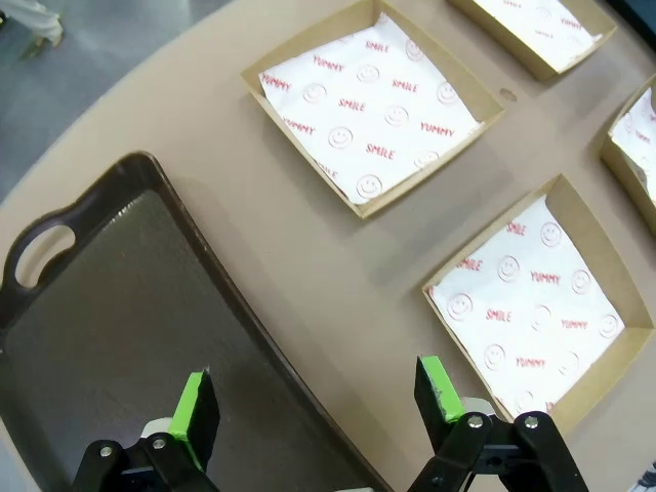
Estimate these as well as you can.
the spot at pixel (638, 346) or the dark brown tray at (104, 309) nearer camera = spot at pixel (638, 346)
